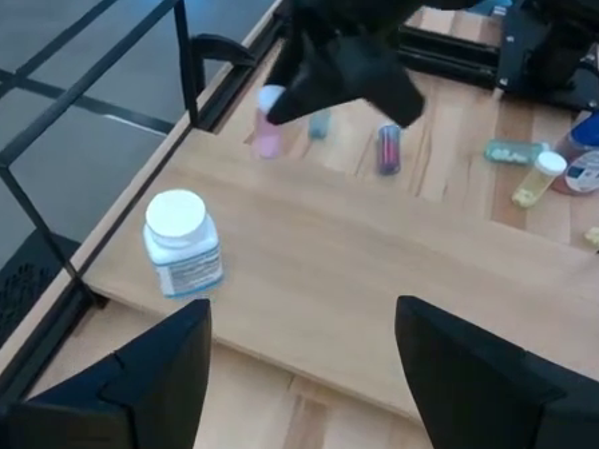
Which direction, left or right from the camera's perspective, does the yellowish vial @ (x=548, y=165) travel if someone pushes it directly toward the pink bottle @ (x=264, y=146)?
left
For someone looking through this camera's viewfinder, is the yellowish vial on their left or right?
right
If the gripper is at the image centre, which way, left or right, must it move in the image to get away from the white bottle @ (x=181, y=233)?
right
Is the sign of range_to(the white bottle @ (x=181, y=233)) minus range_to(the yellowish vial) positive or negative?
negative
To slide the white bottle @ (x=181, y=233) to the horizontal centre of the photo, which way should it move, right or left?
right
